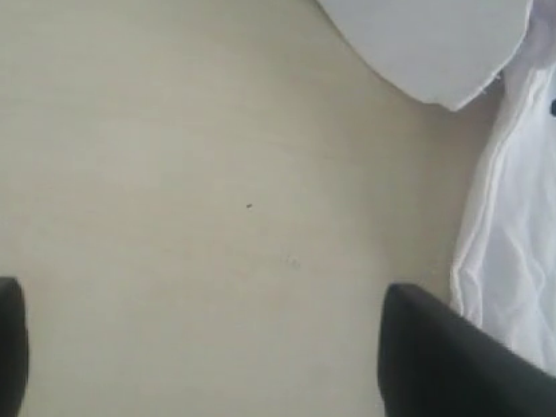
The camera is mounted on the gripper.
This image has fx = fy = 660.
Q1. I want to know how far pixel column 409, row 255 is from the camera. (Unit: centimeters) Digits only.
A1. 25.1

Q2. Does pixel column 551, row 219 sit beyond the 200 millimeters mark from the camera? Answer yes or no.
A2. Yes

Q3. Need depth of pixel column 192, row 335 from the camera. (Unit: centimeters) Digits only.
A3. 21.0

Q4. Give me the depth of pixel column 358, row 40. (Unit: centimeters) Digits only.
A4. 26.0

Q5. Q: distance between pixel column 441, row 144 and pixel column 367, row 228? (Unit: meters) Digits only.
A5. 0.051

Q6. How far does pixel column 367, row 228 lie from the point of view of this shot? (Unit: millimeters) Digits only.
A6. 245

